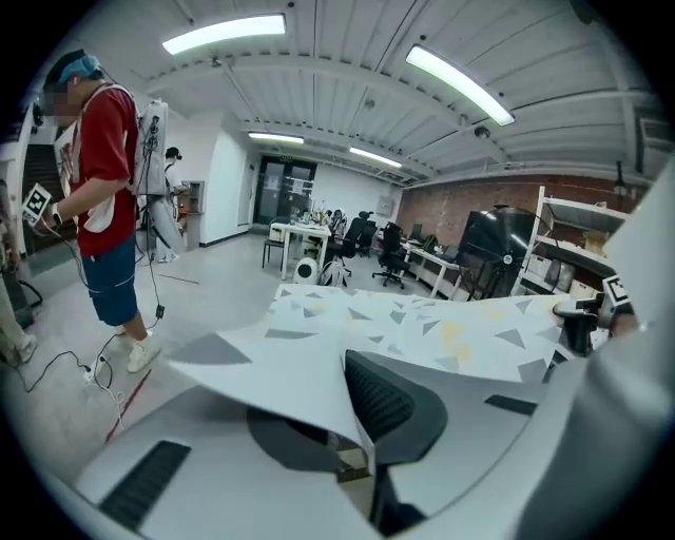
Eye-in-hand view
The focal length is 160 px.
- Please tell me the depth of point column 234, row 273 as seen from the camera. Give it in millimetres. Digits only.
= 2036
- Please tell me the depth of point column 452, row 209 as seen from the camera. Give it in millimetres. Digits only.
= 2989
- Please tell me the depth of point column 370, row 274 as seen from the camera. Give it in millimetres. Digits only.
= 3403
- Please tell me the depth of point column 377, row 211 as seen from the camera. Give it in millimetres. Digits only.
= 5097
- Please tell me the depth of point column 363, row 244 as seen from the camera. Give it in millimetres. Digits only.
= 5092
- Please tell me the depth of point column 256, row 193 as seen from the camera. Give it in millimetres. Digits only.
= 4678
